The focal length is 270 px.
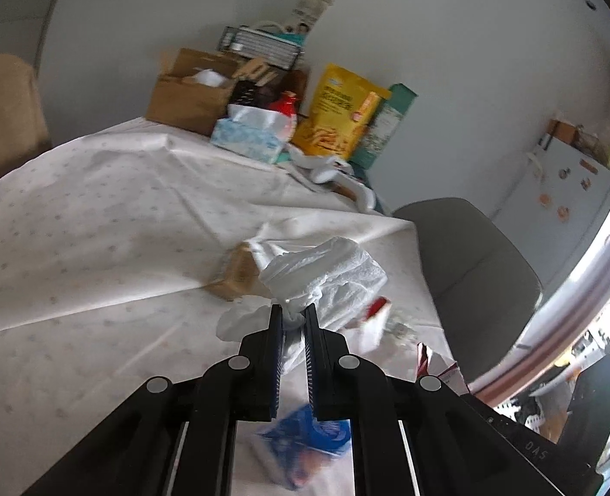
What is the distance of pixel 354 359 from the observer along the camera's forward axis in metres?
0.081

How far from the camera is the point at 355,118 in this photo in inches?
27.72

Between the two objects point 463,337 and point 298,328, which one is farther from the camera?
point 463,337

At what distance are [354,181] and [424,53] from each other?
70.9 cm

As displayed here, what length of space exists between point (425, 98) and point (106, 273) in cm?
109.9

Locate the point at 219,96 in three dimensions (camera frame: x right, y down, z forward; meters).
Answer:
(-0.174, -0.313, 0.464)

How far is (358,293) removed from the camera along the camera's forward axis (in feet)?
0.437

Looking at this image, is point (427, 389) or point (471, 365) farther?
point (471, 365)

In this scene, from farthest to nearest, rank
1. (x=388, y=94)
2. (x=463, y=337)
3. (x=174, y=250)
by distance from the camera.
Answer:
(x=388, y=94) > (x=463, y=337) > (x=174, y=250)

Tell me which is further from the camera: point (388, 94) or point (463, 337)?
point (388, 94)

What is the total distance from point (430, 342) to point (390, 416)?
0.329m

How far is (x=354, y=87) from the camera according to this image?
2.161 feet

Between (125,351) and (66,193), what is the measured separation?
22.2cm

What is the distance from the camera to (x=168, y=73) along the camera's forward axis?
0.439 m

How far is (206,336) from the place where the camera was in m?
0.199

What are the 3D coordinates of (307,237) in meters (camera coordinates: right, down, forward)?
(0.003, -0.015, 0.371)

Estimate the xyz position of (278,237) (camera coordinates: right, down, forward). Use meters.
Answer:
(-0.035, -0.014, 0.349)

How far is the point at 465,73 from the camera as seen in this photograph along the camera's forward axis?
2.453ft

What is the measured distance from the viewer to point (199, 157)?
0.419 m

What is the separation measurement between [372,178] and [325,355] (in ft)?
3.377

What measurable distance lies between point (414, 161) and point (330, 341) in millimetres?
1067

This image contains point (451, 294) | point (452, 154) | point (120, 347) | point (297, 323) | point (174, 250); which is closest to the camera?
point (297, 323)

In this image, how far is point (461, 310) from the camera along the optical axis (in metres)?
0.525
